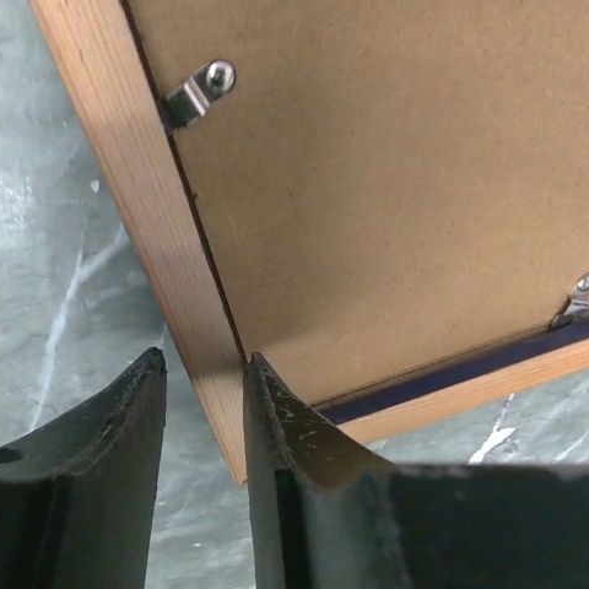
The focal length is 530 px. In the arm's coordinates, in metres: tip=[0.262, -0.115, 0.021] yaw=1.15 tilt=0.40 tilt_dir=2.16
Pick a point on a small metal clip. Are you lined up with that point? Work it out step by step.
Small metal clip: pixel (577, 307)
Spot straight below the gripper: (205, 359)
Offset right in the picture: about 0.126 m
Offset up in the picture: about 0.000 m
Picture right, in the arm's axes = (cos(yaw), sin(yaw)) = (cos(1.15), sin(1.15)) = (0.408, 0.913)
Picture up, in the arm's axes = (-sin(yaw), cos(yaw)) = (-0.913, 0.408)
Move = offset right * picture right + offset up * picture up = 0.126 * (0.408, 0.913) + 0.000 * (-0.913, 0.408) = (0.051, 0.115) m
Goal = tip + move = (0.262, -0.115) + (0.051, 0.115) = (0.313, 0.000) m
Distance to move = sqrt(0.051^2 + 0.115^2) = 0.126 m
Lined up (within 0.02 m)? 0.126 >= 0.02, so no
